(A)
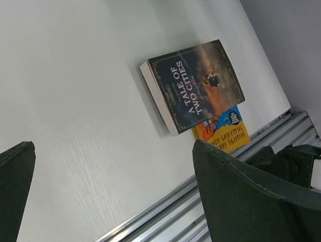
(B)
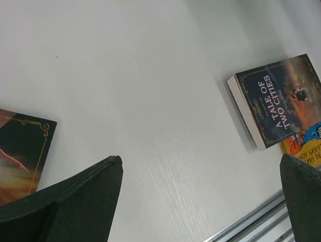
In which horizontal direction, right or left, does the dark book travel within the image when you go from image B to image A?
Left
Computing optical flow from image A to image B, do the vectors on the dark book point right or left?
Right
